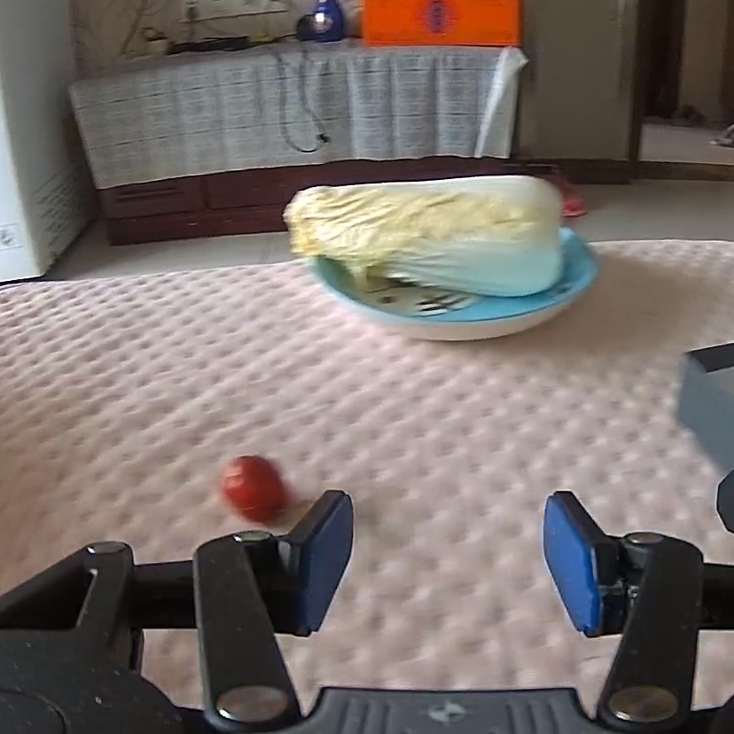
Lengthwise, the cabbage seen at (478,234) comes in at around 0.19 metres.
The distance from the camera to the cabbage seen at (478,234) is 0.43 metres.
The span of the red fruit from edge to edge is 0.03 metres.
